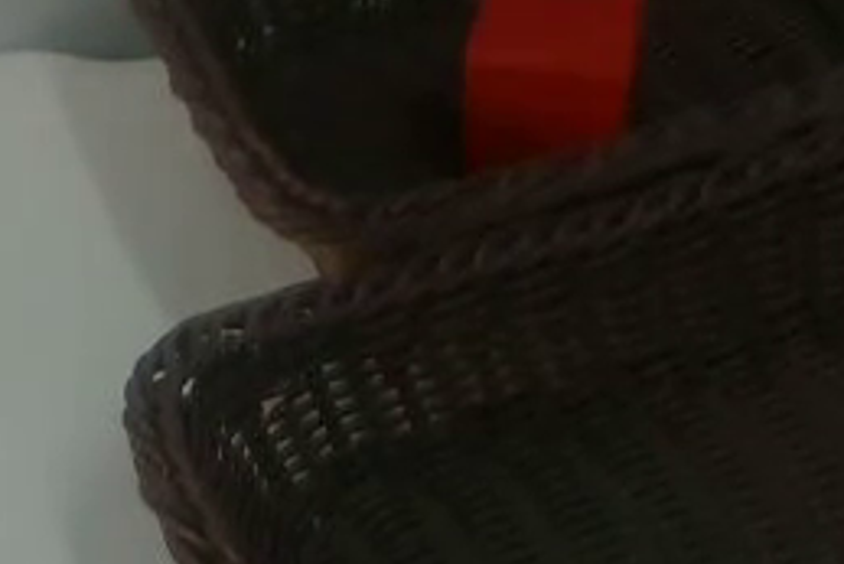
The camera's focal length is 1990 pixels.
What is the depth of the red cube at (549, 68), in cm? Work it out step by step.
Physical size ~ 5.0 cm
Edge pixels: (466, 60), (634, 78)
Size in the image = sqrt((634 - 466)**2 + (78 - 60)**2) = 169 px
Depth = focal length * physical size / size in the image = 1990 * 5.0 / 169 = 58.9 cm
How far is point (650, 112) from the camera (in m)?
0.662
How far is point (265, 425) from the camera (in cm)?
54.7
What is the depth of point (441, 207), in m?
0.550
